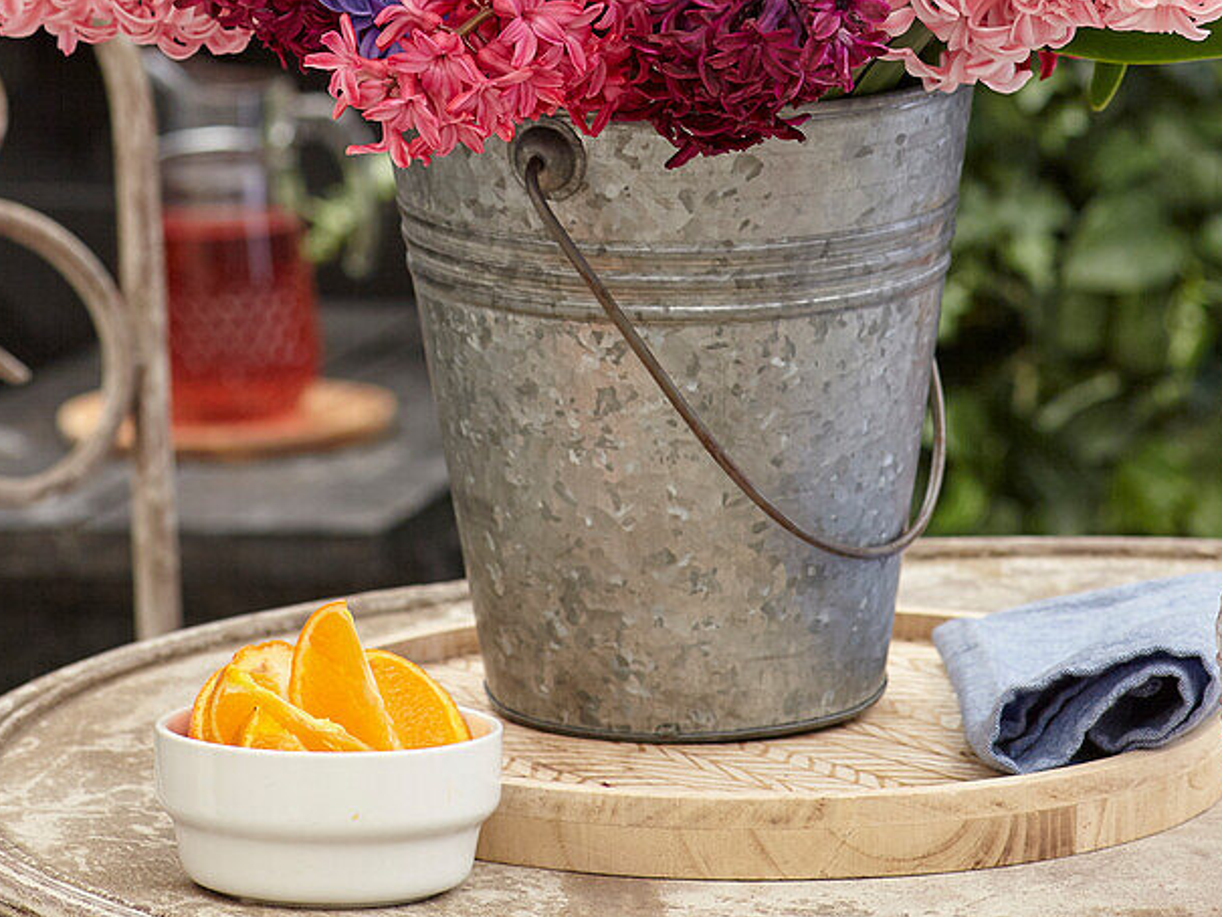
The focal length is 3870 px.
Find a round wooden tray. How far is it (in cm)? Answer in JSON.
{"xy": [812, 792], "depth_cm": 120.5}
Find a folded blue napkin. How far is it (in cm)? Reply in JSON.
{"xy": [1087, 671], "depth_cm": 124.5}
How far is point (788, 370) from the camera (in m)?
1.23
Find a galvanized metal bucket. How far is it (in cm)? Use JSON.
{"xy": [742, 370], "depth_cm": 122.3}
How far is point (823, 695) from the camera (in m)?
1.28
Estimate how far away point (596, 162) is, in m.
1.21
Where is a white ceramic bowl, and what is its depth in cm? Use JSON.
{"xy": [326, 814], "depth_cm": 114.2}
